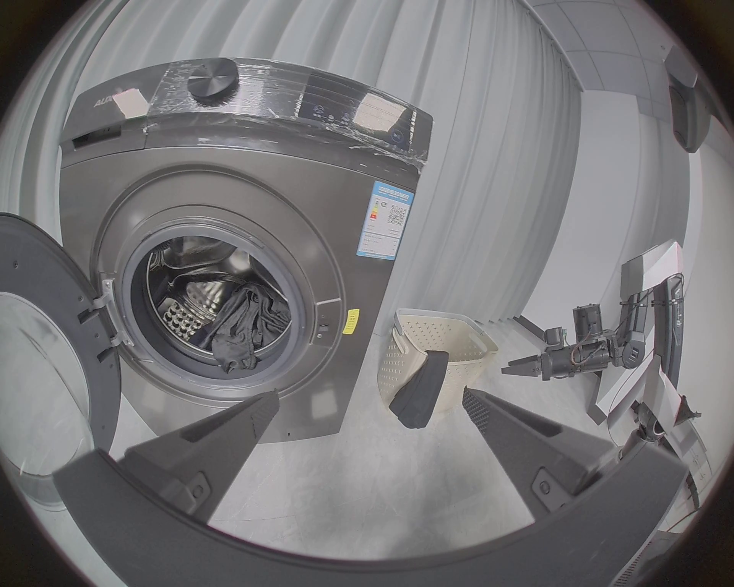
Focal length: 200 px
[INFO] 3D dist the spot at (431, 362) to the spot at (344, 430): 388 millimeters
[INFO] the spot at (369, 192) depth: 254 millimeters
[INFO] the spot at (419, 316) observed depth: 772 millimeters
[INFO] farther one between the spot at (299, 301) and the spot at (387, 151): The spot at (299, 301)
